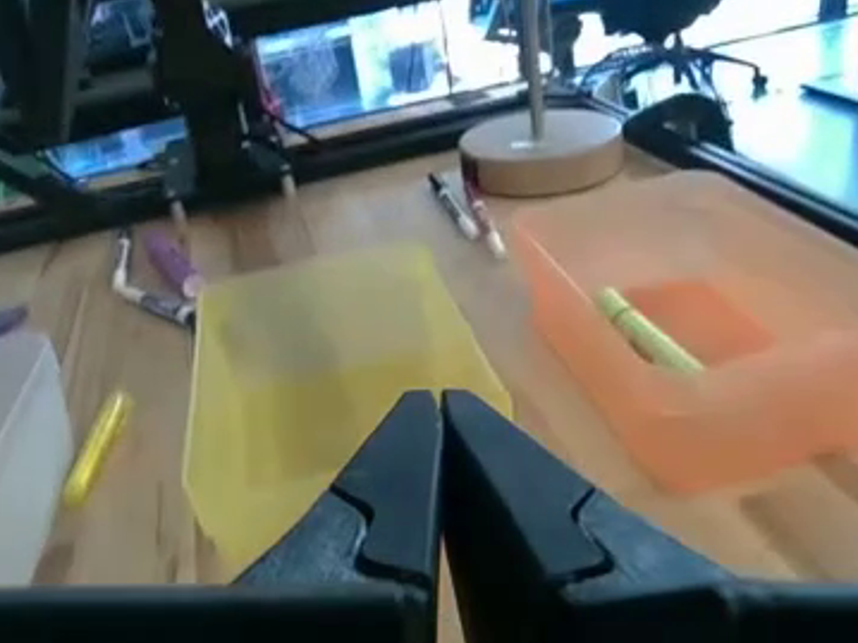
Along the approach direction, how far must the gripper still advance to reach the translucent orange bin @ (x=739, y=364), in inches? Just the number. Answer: 6.6
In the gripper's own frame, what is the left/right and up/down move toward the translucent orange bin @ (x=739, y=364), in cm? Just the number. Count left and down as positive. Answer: (-12.9, 7.2)
